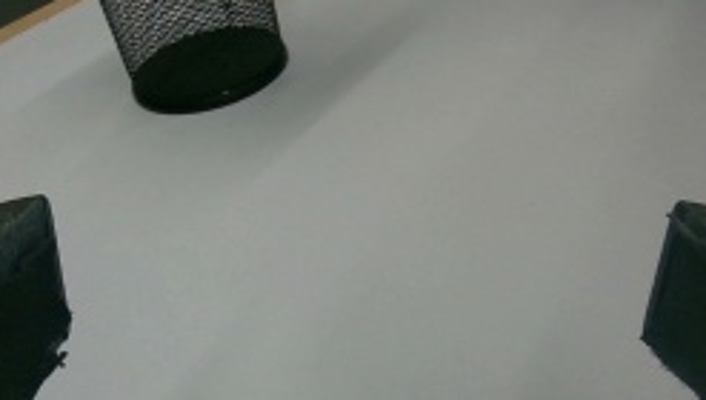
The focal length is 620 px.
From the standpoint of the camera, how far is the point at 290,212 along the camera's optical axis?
231 mm

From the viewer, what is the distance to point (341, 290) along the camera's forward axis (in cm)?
19.6

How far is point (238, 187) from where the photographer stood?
0.814 ft

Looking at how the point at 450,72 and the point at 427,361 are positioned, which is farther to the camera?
the point at 450,72

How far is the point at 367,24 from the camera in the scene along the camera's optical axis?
35.5cm

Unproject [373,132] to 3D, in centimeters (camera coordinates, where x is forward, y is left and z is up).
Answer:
(26.7, -0.8, 2.8)

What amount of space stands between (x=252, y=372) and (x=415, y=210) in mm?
85

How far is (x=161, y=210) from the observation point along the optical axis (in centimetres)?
24.3

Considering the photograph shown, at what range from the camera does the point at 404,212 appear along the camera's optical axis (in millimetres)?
222

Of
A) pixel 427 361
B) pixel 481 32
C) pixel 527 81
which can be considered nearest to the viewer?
pixel 427 361

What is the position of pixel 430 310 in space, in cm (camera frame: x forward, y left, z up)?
(18.5, -2.3, -3.3)

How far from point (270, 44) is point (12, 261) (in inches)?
10.15

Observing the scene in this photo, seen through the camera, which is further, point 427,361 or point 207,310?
point 207,310

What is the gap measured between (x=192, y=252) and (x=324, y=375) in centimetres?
7.6

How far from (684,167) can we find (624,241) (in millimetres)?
47

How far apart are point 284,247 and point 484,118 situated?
105mm

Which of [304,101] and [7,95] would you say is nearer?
[304,101]

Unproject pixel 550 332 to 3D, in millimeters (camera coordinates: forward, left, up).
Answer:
(173, -54, -37)

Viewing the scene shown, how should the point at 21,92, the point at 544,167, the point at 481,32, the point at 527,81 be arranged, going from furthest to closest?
the point at 21,92, the point at 481,32, the point at 527,81, the point at 544,167

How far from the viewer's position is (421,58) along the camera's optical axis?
0.314m

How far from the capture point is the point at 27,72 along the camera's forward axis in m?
0.376

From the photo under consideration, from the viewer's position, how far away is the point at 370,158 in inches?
9.92

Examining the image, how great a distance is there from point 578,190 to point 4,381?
19.4 centimetres
